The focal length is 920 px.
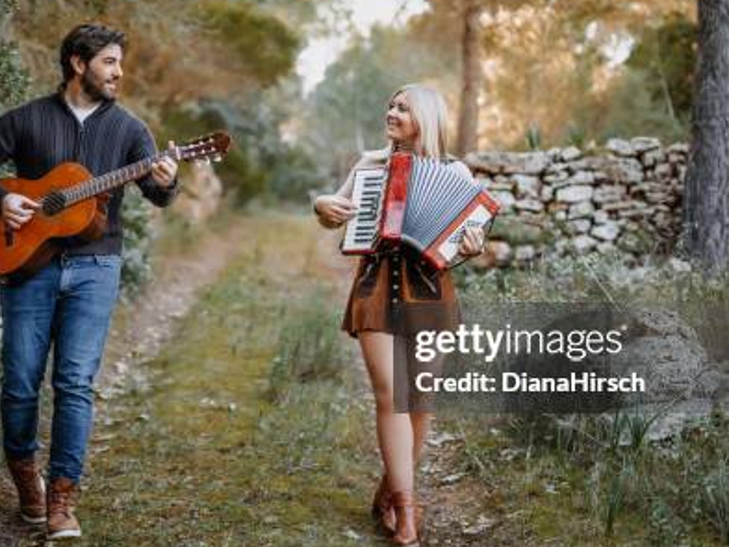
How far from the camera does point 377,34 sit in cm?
4812

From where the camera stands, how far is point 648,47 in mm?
18861

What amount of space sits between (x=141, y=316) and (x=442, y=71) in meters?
31.3

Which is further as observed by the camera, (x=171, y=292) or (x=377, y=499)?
(x=171, y=292)

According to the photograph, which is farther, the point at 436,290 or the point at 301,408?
the point at 301,408

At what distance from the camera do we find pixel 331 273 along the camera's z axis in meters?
13.8

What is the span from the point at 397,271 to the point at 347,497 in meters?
1.40

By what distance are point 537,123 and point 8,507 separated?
1565cm

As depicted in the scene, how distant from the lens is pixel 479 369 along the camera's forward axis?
6767 millimetres

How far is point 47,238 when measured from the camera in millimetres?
4070

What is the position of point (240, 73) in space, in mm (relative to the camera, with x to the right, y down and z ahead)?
(-2444, -3946, 17762)

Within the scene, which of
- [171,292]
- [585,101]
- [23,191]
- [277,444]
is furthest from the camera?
[585,101]

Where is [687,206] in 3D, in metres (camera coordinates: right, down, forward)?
(3.37, -0.71, 9.89)

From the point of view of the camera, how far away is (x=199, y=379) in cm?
738

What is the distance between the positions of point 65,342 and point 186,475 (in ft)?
4.64

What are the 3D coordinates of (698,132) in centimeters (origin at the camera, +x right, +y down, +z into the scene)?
(342, -146, 968)

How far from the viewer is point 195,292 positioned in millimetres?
11908

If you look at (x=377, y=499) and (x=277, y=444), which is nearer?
(x=377, y=499)

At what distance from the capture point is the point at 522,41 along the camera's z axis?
680 inches

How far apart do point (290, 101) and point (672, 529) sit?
29.5 metres

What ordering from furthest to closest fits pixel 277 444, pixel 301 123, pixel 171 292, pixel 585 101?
pixel 301 123 > pixel 585 101 > pixel 171 292 > pixel 277 444

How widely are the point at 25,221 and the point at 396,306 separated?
1776mm

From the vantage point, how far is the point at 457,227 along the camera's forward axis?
4.30m
